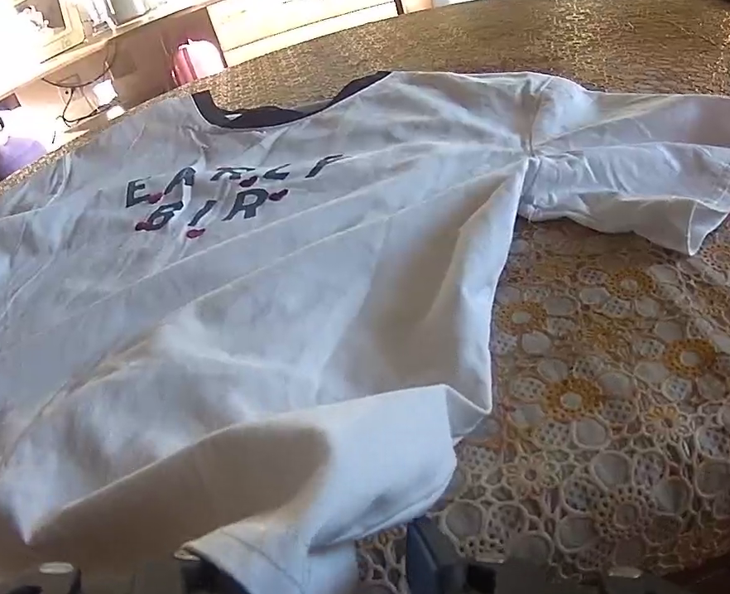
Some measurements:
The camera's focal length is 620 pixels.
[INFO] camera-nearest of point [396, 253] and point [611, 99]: point [396, 253]
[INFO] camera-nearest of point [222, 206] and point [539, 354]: point [539, 354]
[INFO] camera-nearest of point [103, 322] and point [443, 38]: point [103, 322]
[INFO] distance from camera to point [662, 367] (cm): 19.7
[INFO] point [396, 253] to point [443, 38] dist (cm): 38.8
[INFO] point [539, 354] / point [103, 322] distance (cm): 21.6
